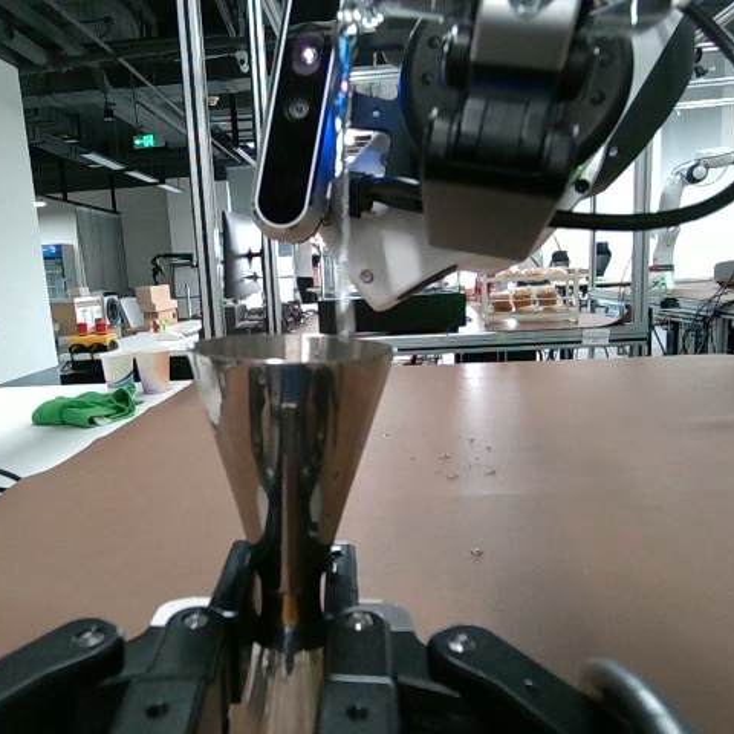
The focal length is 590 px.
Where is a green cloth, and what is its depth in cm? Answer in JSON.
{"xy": [90, 409], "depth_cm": 99.0}
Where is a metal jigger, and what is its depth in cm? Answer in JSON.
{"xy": [291, 401], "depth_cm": 11.8}
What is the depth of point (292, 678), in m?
0.14
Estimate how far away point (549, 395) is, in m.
0.95
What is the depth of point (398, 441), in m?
0.75
